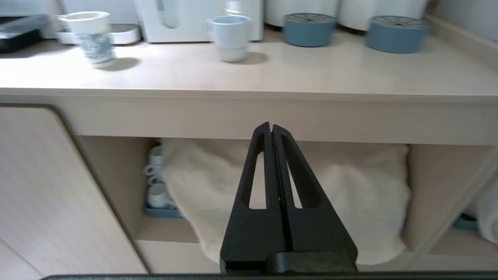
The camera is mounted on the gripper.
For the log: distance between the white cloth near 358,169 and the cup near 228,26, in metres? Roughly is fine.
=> Around 0.48 metres.
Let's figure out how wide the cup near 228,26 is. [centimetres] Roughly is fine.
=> Approximately 7 centimetres.
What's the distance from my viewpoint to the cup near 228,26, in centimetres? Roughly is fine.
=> I'd say 46 centimetres.
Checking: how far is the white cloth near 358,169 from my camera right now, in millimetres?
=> That's 671 millimetres.
